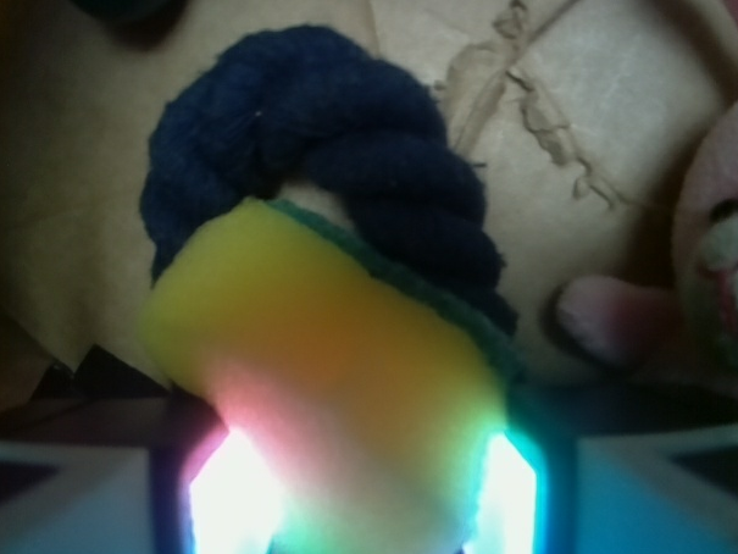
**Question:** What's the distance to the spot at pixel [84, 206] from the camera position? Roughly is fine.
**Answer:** Estimated at 8 cm.

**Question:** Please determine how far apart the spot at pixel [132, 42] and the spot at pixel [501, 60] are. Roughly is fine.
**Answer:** Just about 7 cm.

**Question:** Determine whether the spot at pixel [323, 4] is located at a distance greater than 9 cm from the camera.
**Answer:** No

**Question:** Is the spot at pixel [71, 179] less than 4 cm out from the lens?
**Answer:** No

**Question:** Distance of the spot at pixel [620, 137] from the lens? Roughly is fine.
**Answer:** The spot at pixel [620, 137] sits about 6 cm away.

